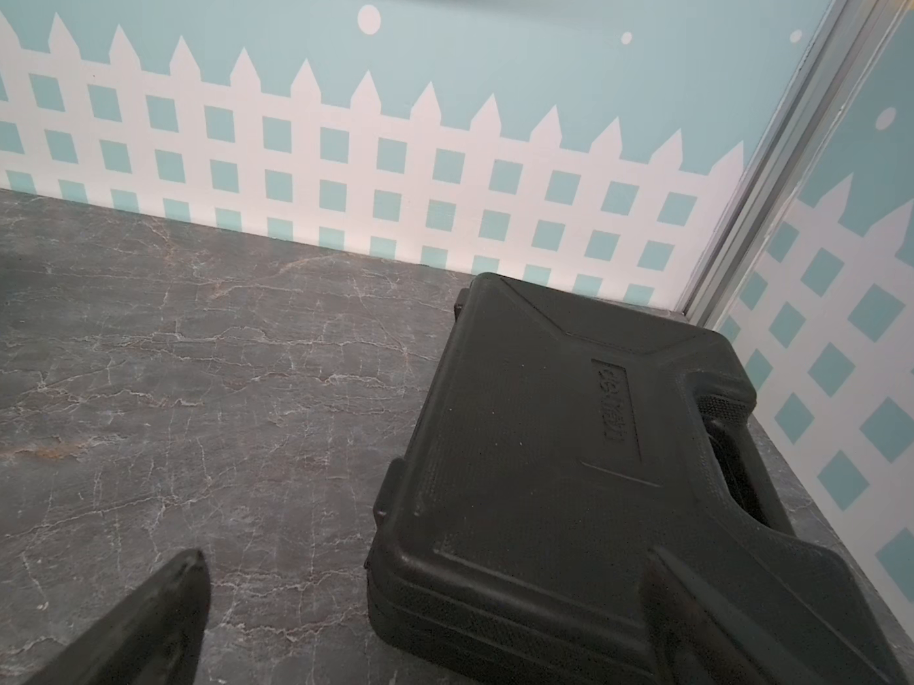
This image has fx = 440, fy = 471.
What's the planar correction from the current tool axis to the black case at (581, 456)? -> 70 mm right, 48 mm down
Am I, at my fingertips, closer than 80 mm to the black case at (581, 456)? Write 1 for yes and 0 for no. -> 0
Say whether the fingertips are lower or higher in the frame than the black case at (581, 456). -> lower
